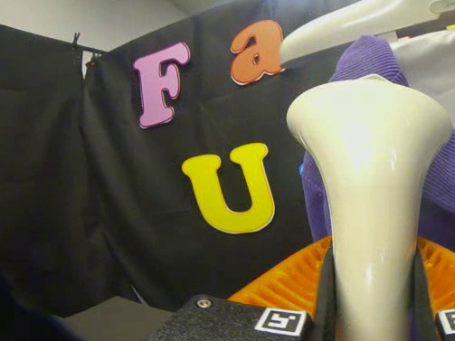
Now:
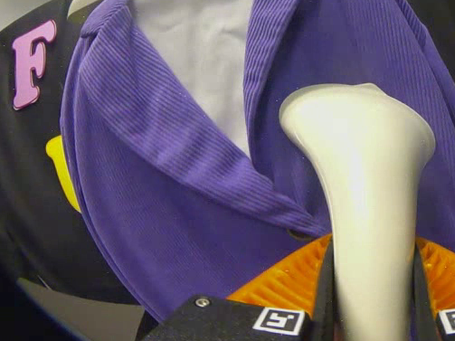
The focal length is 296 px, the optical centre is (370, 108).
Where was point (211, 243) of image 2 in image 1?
out of view
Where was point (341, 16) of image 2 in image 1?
out of view
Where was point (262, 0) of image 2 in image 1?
out of view
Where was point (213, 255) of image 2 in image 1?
out of view
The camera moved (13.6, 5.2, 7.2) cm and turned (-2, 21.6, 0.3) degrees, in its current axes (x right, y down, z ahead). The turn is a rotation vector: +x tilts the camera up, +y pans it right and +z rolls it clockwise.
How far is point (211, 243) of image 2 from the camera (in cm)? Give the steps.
Match in image 1: out of view, so can't triangulate
Estimated depth ≈ 17.1 cm
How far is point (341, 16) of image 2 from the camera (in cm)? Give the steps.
Match in image 1: out of view, so can't triangulate
Estimated depth ≈ 22.5 cm
